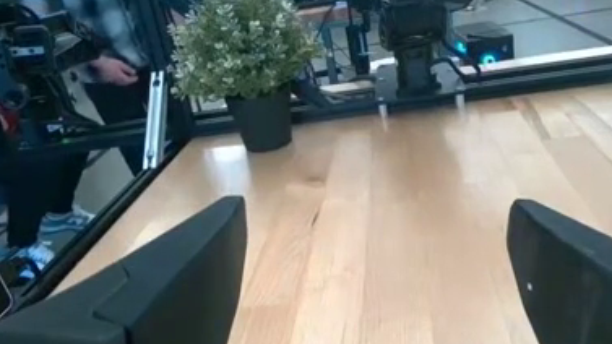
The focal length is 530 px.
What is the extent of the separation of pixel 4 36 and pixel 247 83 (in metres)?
0.389

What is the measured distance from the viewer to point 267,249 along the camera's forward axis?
1.572 ft

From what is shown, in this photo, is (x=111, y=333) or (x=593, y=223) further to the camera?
(x=593, y=223)

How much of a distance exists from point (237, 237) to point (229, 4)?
1.801 feet

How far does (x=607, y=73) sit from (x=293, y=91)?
17.19 inches

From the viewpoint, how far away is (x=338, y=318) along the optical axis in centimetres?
37.4

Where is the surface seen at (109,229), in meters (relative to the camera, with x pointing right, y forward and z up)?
(-0.211, 0.584, -0.062)

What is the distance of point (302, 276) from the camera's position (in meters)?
0.428

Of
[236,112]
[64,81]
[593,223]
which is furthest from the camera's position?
[64,81]

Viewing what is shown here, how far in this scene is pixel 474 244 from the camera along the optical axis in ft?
1.378

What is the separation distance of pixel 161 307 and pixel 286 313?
33.6 centimetres

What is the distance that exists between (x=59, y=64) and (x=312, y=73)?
38.7 centimetres

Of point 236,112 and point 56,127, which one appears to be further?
point 56,127

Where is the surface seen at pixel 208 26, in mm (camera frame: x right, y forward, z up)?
(-111, 603, 166)

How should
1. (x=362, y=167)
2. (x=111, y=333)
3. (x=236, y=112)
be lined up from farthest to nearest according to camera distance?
(x=236, y=112)
(x=362, y=167)
(x=111, y=333)

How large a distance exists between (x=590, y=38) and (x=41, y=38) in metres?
3.300

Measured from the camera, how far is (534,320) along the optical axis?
0.314ft

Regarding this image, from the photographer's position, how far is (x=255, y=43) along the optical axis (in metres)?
0.603

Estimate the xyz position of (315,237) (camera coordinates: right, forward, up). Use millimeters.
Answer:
(10, 480, -59)

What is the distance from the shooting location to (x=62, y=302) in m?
0.064

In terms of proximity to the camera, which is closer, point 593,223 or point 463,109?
point 593,223

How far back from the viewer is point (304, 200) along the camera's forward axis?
0.554 meters

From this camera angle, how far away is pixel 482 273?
0.386 meters
